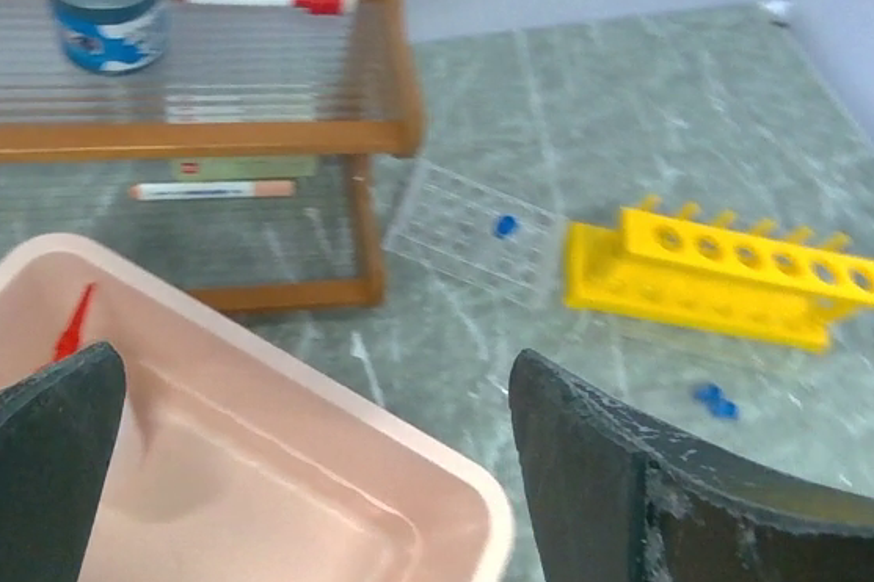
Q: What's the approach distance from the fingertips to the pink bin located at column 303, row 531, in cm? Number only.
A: 7.0
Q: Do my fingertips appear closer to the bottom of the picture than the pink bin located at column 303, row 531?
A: no
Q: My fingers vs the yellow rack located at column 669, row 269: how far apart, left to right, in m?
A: 0.246 to the right
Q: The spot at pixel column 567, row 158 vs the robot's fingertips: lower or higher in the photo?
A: higher
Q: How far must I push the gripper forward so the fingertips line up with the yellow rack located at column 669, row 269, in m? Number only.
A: 0.242
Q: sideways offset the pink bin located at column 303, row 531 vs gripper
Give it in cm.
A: 2.0 to the left
